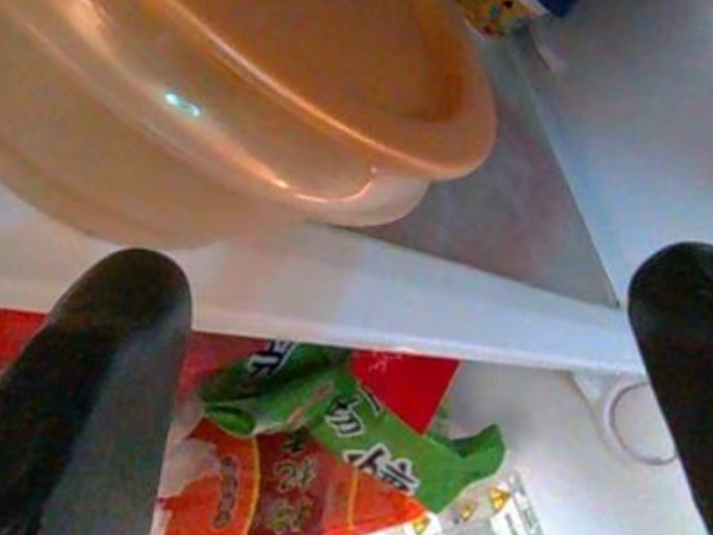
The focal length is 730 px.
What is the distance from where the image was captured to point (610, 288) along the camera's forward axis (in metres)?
0.396

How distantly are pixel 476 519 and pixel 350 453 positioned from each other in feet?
0.388

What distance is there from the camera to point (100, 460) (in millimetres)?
69

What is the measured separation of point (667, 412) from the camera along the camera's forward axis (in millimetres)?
94

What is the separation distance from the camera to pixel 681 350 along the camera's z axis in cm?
8.9

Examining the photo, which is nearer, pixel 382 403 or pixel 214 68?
pixel 214 68

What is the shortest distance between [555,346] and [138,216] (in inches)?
8.11

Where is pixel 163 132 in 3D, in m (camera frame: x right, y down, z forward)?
(-0.027, -0.019, 0.102)

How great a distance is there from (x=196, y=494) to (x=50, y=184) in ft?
0.852

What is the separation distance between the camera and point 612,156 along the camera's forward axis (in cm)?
42.3

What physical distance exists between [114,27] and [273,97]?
0.023 m

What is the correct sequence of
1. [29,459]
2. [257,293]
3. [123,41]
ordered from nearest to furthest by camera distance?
[29,459]
[123,41]
[257,293]

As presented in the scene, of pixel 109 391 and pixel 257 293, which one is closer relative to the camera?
pixel 109 391

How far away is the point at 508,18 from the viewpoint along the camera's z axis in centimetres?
42.0

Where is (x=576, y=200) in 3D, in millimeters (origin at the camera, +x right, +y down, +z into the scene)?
(127, -39, 418)

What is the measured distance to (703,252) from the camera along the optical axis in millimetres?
95

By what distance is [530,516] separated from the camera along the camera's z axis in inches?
16.75

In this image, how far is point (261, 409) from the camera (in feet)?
1.005

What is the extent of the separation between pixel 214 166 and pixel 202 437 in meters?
0.269

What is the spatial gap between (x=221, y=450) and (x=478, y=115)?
0.252m

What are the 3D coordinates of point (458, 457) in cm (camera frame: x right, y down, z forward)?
(5.1, 9.4, 36.3)

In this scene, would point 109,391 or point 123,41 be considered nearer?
point 109,391

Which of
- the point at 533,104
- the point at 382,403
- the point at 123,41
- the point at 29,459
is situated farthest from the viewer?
the point at 533,104
